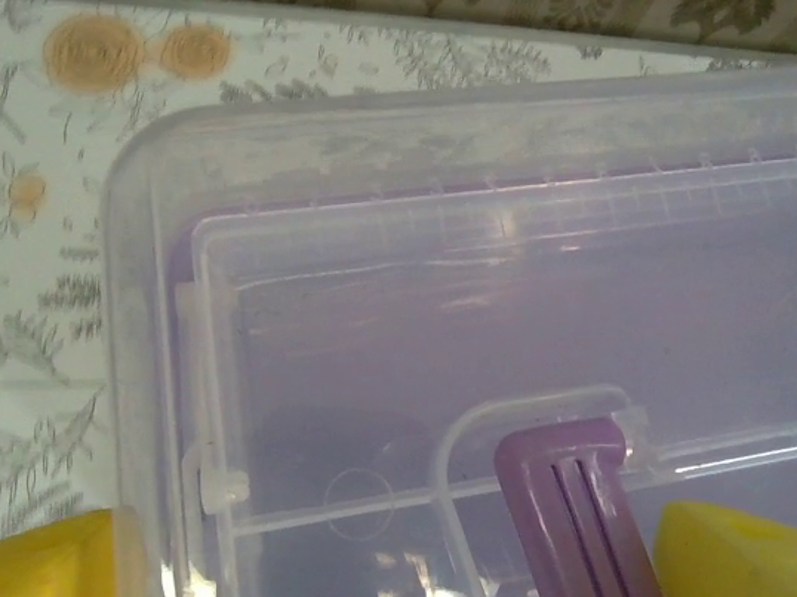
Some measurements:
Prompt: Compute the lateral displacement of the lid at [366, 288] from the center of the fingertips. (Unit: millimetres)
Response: left by 10

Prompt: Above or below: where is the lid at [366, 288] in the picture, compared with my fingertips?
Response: above

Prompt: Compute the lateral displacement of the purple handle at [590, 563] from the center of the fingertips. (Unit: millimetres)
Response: right by 32

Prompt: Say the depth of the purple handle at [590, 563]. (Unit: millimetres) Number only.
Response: 94

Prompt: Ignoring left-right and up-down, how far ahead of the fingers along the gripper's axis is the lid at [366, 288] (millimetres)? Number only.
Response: 132

